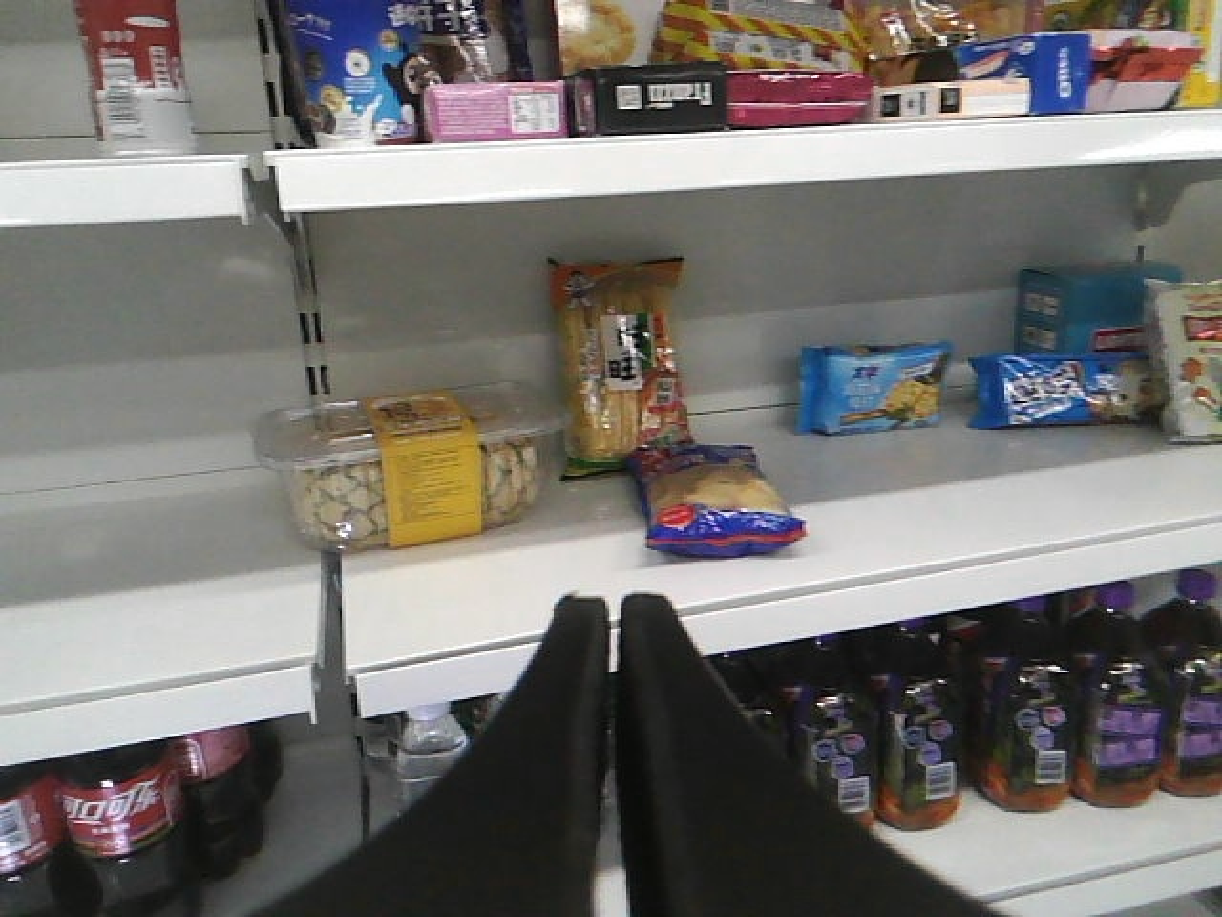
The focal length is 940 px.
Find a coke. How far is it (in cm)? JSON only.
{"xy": [121, 793], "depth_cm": 66.5}
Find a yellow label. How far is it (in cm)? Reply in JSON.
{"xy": [426, 434], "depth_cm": 70.2}
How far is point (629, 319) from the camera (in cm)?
88.0
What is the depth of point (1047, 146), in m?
0.593
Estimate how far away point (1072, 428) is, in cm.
92.6
